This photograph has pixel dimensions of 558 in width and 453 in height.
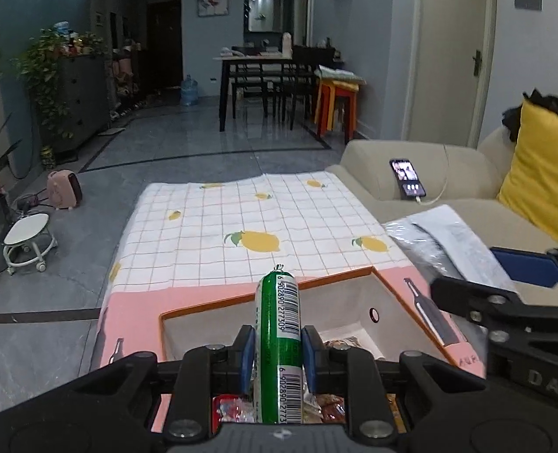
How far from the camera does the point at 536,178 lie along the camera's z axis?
30.67 inches

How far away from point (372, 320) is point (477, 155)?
1.009m

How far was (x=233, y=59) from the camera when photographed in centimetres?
279.1

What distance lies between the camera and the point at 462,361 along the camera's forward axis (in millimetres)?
414

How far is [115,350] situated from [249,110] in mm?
3877

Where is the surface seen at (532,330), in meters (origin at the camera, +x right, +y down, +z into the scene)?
(0.089, 0.034, 0.084)

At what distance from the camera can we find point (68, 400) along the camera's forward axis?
57 mm

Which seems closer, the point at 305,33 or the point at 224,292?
the point at 224,292

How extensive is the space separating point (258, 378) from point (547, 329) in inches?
4.55

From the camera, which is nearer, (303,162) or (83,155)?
(303,162)

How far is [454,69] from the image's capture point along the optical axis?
2224mm

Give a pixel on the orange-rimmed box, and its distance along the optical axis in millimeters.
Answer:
[342,310], 456 millimeters

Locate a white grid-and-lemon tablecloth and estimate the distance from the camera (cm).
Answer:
(245, 222), 75.4 cm

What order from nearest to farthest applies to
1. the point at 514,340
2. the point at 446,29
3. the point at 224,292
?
the point at 514,340
the point at 224,292
the point at 446,29

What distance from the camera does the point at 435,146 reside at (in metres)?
1.097

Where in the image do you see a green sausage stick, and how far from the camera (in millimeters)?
[279, 349], 131 millimeters

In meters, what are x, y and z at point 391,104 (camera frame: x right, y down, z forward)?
(0.863, -0.964, 2.319)

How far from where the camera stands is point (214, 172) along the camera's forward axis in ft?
7.066

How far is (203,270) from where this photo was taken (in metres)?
0.605

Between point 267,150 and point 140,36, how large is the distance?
13.028ft
